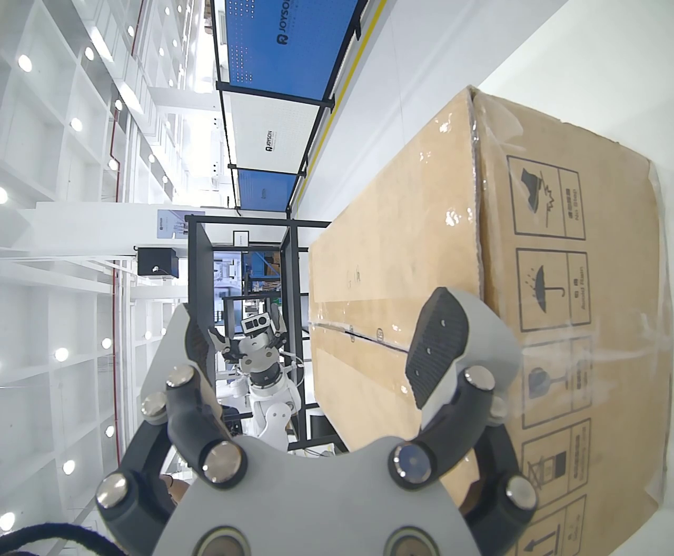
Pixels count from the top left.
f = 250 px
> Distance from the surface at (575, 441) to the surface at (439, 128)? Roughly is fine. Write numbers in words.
Six inches.
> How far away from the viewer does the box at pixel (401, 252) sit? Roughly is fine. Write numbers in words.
Six inches.
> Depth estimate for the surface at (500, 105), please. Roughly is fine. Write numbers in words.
Four inches.
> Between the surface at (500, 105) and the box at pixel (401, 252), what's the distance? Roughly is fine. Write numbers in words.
Three inches.
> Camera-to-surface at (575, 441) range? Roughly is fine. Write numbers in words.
Four inches.
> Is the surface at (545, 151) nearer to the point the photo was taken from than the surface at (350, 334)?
Yes.
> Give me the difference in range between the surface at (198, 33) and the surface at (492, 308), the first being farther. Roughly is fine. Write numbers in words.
One hundred eighty-three inches.
